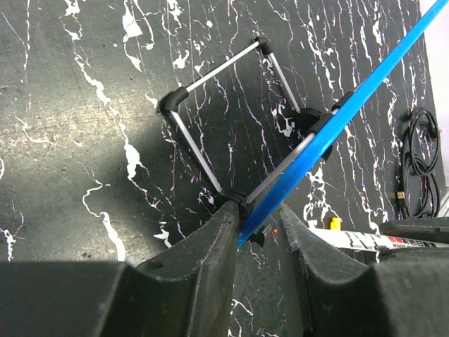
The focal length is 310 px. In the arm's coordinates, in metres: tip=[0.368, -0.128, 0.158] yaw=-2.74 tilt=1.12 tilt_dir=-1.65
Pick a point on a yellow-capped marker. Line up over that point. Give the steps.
Yellow-capped marker: pixel (335, 221)
Going straight down, the gripper lands at: (141, 197)
Gap right in the picture ≈ 0.276 m
Gap up in the picture ≈ -0.041 m
Picture right, in the arm's axes = (cos(yaw), sin(yaw)) = (cos(-2.74), sin(-2.74)) = (-0.920, -0.391)
Picture up, in the arm's axes = (-sin(yaw), cos(yaw)) = (0.391, -0.920)
Move = gap right × picture right + gap up × picture up = 0.276 × (-0.920, -0.391) + (-0.041) × (0.391, -0.920) = (-0.270, -0.070) m
New position = tip + move = (0.368, -0.128) + (-0.270, -0.070) = (0.098, -0.198) m
Length of the move = √((-0.270)² + (-0.070)²) = 0.279 m
Lined up to begin with (within 0.02 m)? 0.279 ≥ 0.02, so no
